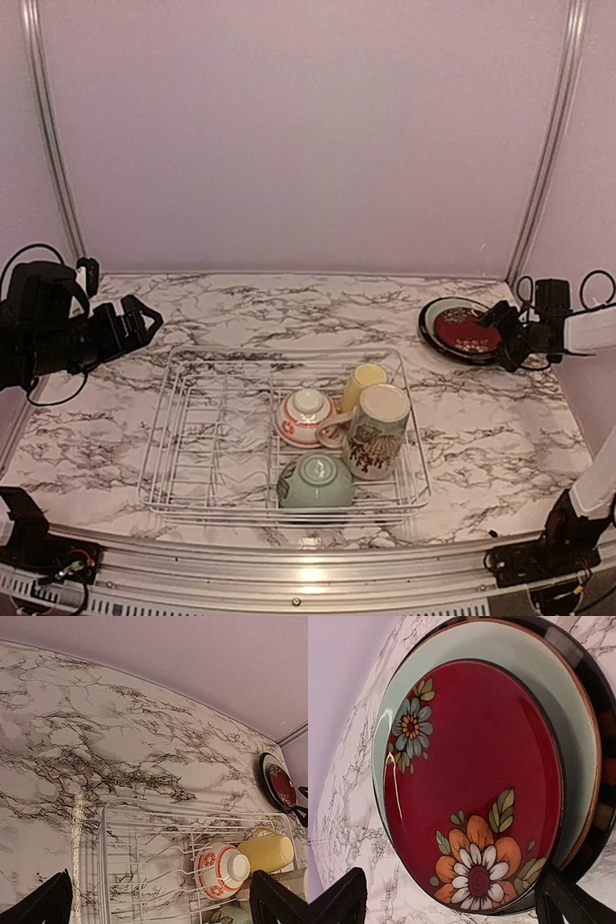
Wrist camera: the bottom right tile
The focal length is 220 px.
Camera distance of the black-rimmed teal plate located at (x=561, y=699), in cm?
9.4 cm
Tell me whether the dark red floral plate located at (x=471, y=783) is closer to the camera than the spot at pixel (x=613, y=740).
no
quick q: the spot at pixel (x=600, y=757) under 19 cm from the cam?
yes
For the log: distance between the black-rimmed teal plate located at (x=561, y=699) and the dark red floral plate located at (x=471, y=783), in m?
0.068 m
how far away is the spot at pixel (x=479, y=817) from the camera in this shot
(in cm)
12.6 cm
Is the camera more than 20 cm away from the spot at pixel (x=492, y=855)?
no
